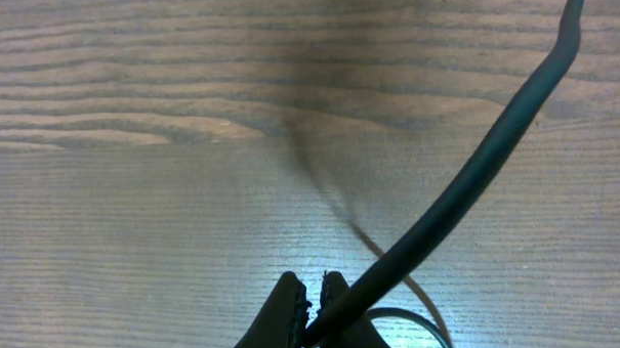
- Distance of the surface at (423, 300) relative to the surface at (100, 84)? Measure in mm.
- Approximately 241 mm
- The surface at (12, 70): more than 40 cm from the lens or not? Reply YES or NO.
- NO
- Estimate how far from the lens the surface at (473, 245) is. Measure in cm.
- Approximately 18.9 cm
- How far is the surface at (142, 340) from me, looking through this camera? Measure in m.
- Approximately 0.216 m
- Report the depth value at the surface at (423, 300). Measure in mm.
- Approximately 193 mm
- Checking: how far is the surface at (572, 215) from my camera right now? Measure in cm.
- Approximately 18.2 cm
